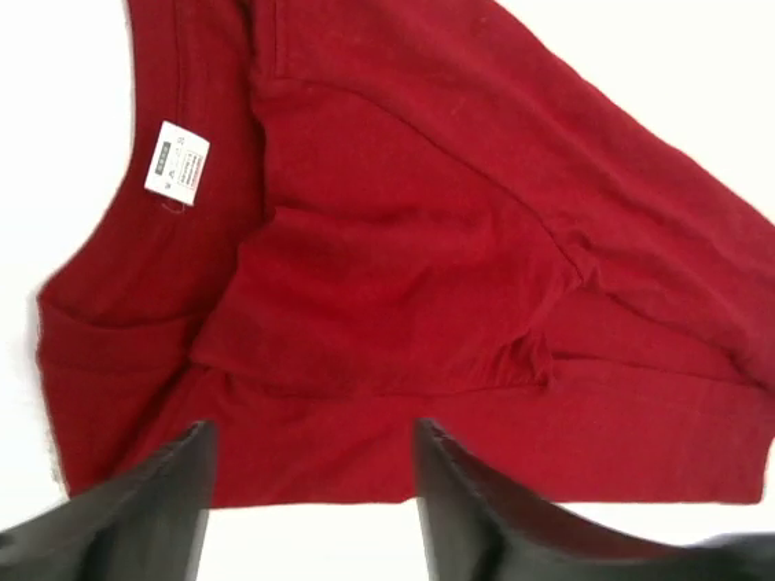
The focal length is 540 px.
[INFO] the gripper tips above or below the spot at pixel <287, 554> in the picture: above
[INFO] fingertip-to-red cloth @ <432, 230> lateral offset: right: 55mm
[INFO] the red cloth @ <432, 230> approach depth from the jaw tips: 143mm
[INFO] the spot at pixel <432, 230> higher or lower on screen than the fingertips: higher
